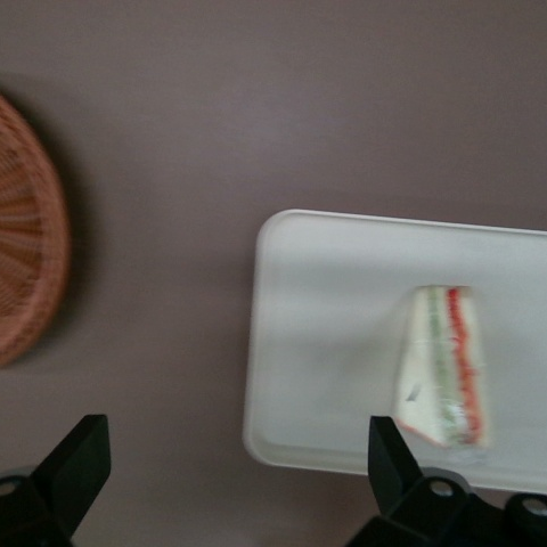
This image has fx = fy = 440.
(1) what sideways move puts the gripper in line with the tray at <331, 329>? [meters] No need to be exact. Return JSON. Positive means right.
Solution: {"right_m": 0.07}
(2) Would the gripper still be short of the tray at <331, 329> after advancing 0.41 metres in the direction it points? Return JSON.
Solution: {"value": false}
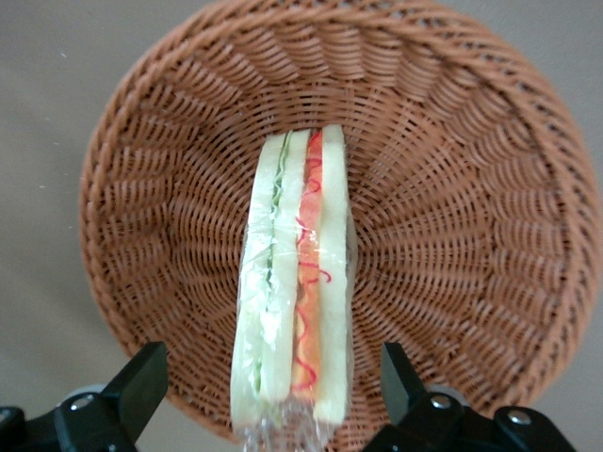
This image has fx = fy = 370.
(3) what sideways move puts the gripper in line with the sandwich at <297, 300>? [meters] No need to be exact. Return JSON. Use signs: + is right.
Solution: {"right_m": 0.01}
